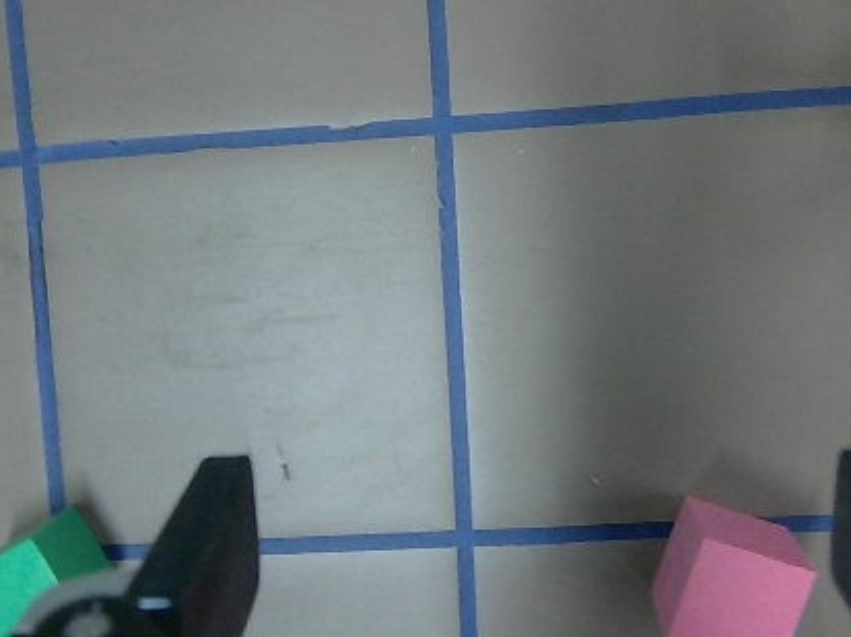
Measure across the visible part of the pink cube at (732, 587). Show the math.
Physical span ≈ 7.7 cm
Edges: (662, 564), (803, 611)
Span in the image = √((803 - 662)² + (611 - 564)²) = 149 px
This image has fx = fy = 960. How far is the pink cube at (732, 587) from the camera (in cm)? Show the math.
Distance from the camera = focal length · physical span / span in the image = 960 · 7.7 / 149 = 49.6 cm
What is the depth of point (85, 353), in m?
0.555
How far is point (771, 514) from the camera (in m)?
0.539
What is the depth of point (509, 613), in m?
0.552
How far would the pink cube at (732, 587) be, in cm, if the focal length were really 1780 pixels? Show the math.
Distance from the camera = focal length · physical span / span in the image = 1780 · 7.7 / 149 = 92.0 cm
